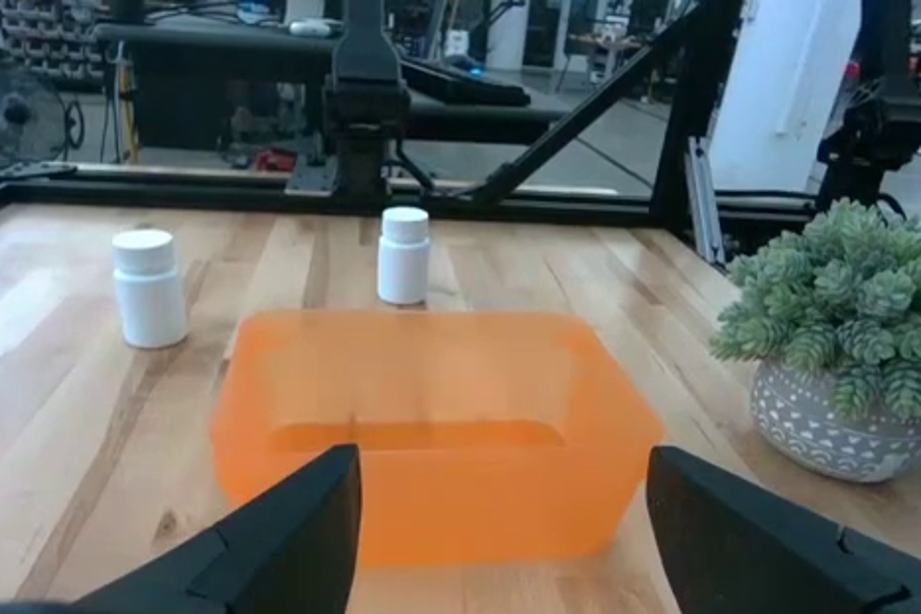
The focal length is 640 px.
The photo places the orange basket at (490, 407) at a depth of 0.377 meters.
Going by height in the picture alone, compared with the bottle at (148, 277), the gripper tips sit lower.
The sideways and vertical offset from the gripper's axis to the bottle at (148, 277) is 0.206 meters to the left and 0.033 meters down.
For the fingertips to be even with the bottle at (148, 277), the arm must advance 0.308 meters.
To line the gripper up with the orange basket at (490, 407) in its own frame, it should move 0.013 meters to the right and 0.098 meters down.
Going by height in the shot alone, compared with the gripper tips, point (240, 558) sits lower.
